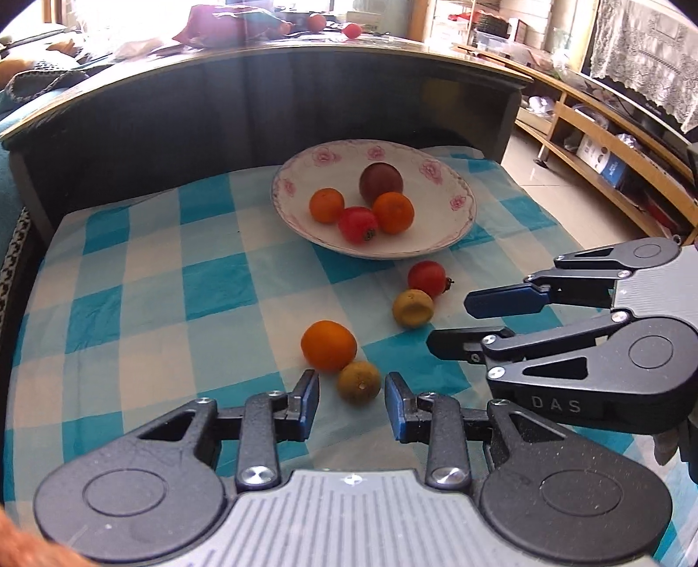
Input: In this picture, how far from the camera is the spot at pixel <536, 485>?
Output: 1.9 inches
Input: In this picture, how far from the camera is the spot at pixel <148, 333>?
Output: 7.7 inches
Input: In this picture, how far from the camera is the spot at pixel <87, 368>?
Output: 6.6 inches
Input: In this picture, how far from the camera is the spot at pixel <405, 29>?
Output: 81.3 inches
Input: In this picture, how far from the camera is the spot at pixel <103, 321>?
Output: 7.7 inches
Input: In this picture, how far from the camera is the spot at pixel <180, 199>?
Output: 11.1 inches
